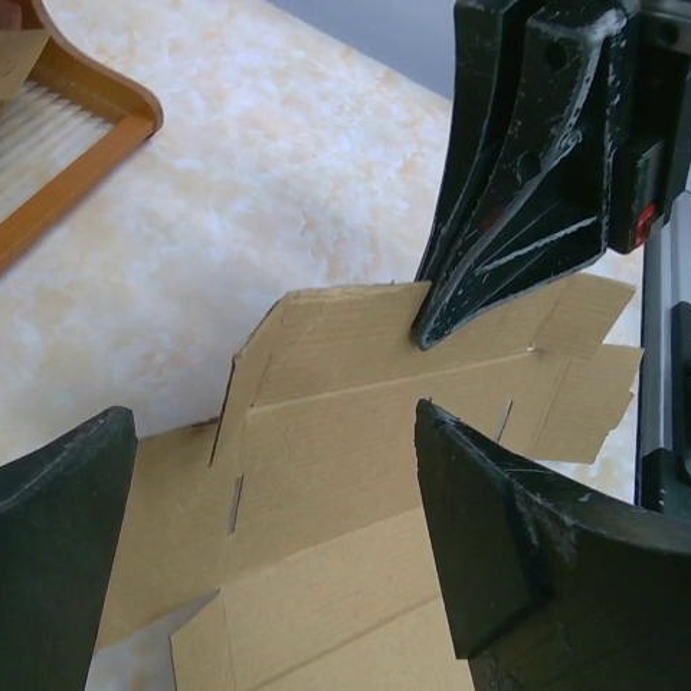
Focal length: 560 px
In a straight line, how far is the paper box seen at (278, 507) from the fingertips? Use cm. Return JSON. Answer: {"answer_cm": 11.1}
